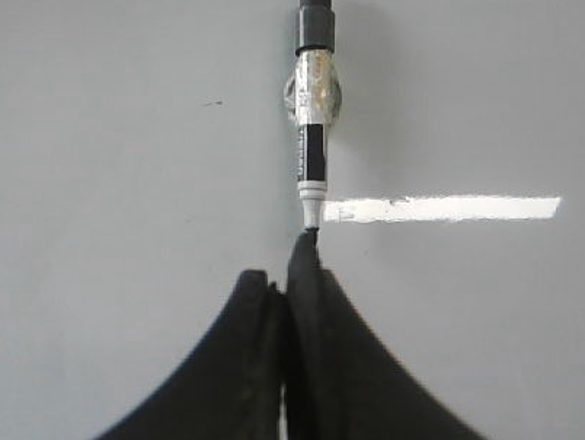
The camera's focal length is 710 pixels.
<question>How far apart, point to point, are the spot at pixel 42,82 and the marker seen at 316,95? Report lengths in millimetres. Answer in a sentence. It may not be in the frame, in which case answer 'none'.</question>
<answer>A straight line from the spot at pixel 42,82 to the marker seen at 316,95 would be 146 millimetres long.</answer>
<question>Is the spot at pixel 163,362 at a shallower depth than the spot at pixel 287,379?</question>
<answer>No.</answer>
<question>The spot at pixel 136,436 or the spot at pixel 400,211: which one is farther away from the camera? Answer in a sentence.</question>
<answer>Out of the spot at pixel 136,436 and the spot at pixel 400,211, the one further from the camera is the spot at pixel 400,211.</answer>
